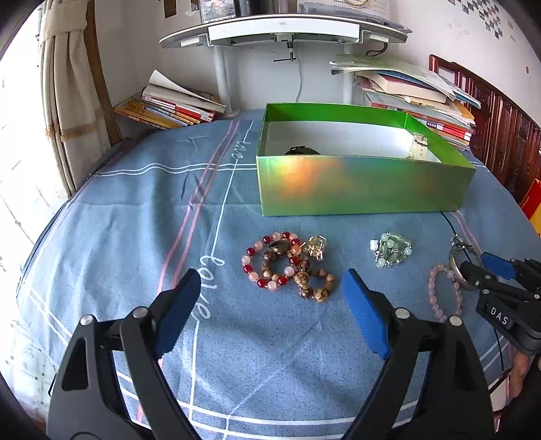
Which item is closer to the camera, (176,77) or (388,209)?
(388,209)

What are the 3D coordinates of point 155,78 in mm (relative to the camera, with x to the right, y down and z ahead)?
(-274, -323, 361)

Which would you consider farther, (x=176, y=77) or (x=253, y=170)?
(x=176, y=77)

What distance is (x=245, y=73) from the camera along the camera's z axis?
1.692ft

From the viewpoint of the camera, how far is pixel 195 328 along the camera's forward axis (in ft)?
0.47

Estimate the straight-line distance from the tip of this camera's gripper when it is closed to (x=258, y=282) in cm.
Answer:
4.5

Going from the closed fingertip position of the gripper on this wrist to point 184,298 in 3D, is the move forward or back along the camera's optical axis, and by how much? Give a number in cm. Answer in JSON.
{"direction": "back", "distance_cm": 4.4}

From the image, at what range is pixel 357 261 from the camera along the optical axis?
180 mm

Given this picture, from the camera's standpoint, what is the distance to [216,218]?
23.5 centimetres

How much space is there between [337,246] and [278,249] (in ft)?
0.19

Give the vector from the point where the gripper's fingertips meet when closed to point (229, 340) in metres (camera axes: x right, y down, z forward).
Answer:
(-0.030, 0.060, 0.004)

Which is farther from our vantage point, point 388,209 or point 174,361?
point 388,209

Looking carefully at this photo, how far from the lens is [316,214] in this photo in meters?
0.22

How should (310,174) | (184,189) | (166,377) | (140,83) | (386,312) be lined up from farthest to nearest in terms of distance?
(140,83), (184,189), (310,174), (166,377), (386,312)

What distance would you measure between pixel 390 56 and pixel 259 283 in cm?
71.9

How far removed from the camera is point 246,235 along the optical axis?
0.21 m

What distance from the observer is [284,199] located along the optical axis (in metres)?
0.21

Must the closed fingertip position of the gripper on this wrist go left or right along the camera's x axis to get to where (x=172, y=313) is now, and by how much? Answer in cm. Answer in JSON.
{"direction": "left", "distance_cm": 4.1}

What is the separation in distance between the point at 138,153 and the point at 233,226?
371mm

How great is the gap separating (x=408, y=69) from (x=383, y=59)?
97 mm

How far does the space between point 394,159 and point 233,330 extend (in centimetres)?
20.5

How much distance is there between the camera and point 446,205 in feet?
0.67

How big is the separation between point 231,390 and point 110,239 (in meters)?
0.23

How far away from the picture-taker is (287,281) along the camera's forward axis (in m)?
0.17

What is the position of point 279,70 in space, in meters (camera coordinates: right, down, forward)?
(0.028, -0.425, 0.507)

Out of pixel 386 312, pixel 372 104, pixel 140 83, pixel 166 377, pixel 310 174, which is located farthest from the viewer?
pixel 140 83

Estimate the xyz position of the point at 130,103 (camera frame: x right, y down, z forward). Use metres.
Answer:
(-0.395, -0.313, 0.425)
